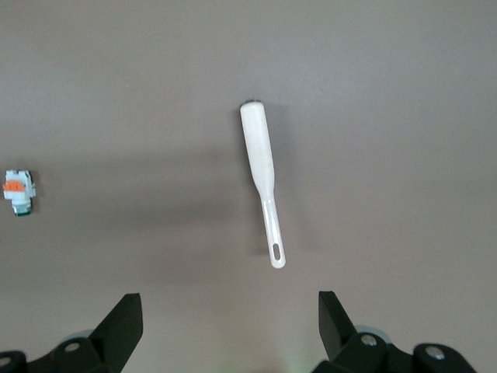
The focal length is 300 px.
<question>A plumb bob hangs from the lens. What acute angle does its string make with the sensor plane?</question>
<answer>76°</answer>
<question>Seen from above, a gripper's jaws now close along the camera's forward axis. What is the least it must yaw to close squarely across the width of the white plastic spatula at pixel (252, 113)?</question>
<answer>80°</answer>
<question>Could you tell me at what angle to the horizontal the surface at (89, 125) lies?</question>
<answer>0°</answer>
